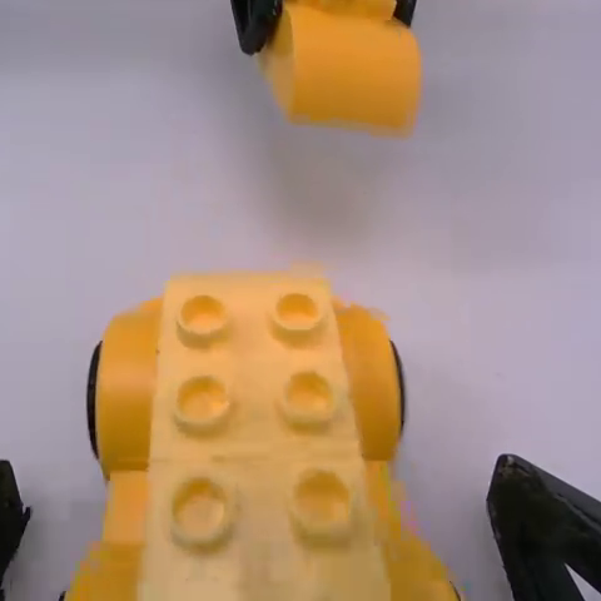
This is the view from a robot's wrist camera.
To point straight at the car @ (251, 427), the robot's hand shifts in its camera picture up.
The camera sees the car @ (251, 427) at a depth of 7 centimeters.
